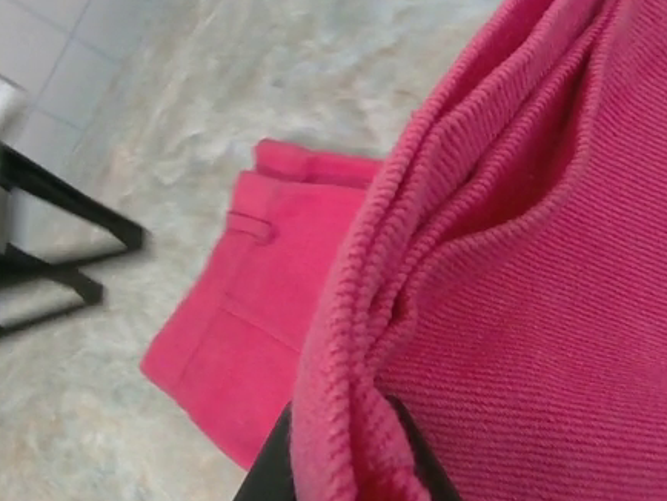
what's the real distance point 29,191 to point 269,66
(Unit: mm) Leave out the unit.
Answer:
270
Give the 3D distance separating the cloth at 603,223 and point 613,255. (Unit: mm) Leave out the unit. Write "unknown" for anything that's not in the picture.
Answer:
9
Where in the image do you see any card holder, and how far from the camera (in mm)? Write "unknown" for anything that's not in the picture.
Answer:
unknown
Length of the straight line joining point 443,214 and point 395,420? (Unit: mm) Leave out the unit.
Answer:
47
